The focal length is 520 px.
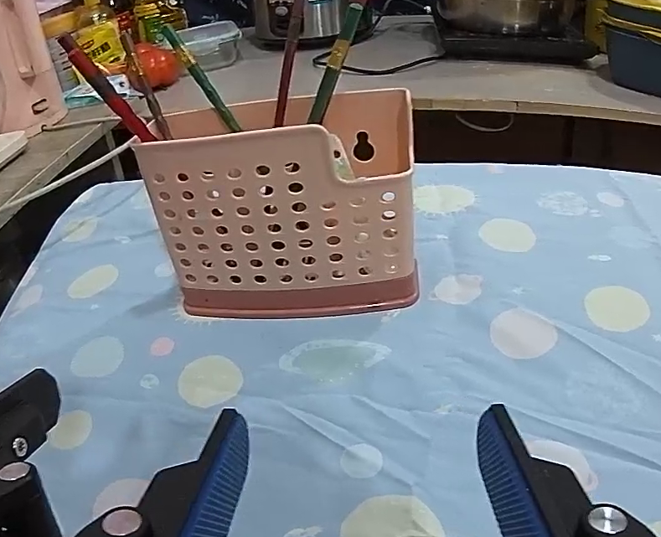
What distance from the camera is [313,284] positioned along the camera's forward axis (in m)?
0.374

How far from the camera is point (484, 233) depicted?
44.2 cm

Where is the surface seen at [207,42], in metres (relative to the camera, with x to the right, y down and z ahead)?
(-0.229, -0.415, 0.873)

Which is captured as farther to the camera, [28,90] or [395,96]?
[28,90]

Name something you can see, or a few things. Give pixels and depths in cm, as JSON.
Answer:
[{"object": "pink perforated utensil holder", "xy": [289, 224], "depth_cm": 34.5}, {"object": "blue dotted tablecloth", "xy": [570, 358], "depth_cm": 31.6}]

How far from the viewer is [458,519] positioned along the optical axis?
0.240 meters

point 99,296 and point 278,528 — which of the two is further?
point 99,296

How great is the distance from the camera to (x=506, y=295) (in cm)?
37.4

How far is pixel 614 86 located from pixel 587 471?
689 millimetres

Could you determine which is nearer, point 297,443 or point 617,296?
point 297,443

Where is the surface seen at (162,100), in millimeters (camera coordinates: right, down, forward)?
(-279, -278, 799)

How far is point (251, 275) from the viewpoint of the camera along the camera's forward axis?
1.227 ft

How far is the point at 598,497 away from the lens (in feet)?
0.766

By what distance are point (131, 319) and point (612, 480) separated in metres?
0.371

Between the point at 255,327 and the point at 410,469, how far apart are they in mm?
163

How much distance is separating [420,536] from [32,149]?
2.260 feet

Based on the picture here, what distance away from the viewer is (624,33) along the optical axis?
2.102 feet

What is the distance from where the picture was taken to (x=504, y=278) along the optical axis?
0.390 metres
